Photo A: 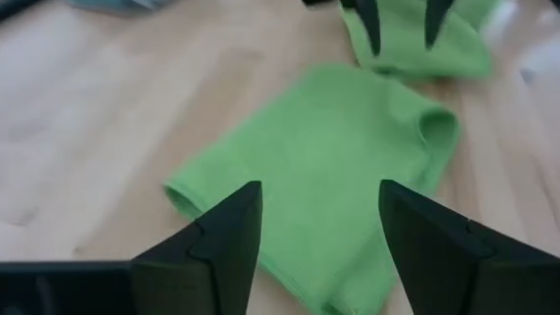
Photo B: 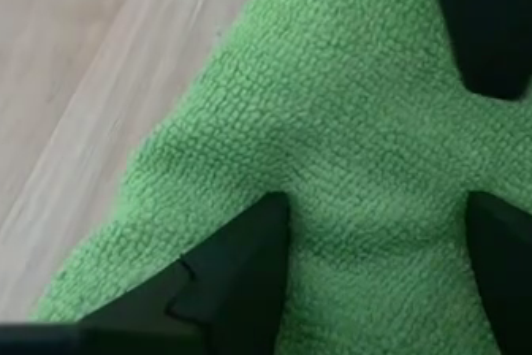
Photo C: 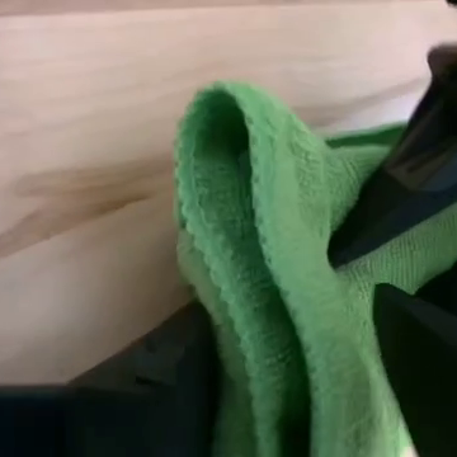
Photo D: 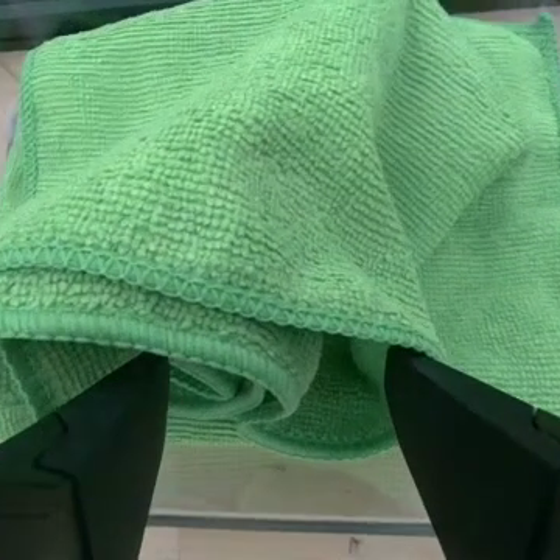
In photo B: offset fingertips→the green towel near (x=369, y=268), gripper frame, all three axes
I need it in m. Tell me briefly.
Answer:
Head 0.003m left, 0.007m down and 0.008m back.
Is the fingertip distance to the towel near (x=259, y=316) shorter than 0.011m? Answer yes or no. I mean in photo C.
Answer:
no
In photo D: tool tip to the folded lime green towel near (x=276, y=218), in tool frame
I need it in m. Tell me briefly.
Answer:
The fingertips need to go 0.002m left, 0.035m up and 0.004m back.
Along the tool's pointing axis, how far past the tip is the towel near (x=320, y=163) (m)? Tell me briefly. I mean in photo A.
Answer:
0.134m more.
